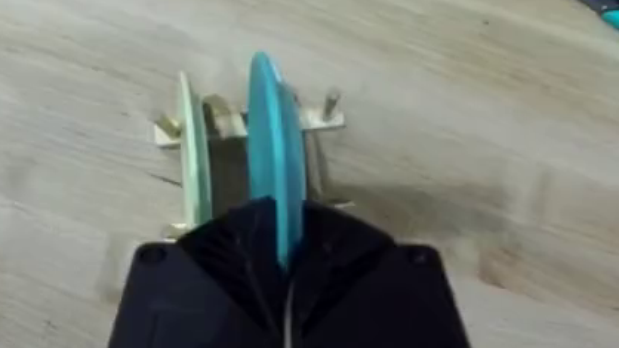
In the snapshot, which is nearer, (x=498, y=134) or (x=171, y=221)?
(x=171, y=221)

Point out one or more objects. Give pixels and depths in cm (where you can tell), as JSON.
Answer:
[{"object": "cream plate", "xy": [190, 154], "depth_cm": 25.2}, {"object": "cyan plate", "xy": [276, 160]}, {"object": "rack", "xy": [233, 128], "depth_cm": 35.4}]

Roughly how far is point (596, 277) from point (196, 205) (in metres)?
0.28

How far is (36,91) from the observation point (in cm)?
36.5

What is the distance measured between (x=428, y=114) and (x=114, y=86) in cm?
21.9

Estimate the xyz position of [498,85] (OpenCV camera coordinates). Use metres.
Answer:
(0.133, -0.063, 0.391)

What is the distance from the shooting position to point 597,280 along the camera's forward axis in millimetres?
379

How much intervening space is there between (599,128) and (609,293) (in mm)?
115

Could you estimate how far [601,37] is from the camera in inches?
15.81

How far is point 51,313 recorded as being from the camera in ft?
1.14

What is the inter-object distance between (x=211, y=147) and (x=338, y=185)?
0.297 ft

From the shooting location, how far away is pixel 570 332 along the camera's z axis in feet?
1.23

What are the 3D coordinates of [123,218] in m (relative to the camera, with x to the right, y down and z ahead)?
(-0.125, 0.030, 0.359)

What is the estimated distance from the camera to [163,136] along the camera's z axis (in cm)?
35.2

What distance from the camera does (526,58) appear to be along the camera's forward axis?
1.296 feet

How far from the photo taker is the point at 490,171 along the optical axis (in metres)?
0.38

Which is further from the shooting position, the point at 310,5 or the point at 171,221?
the point at 310,5
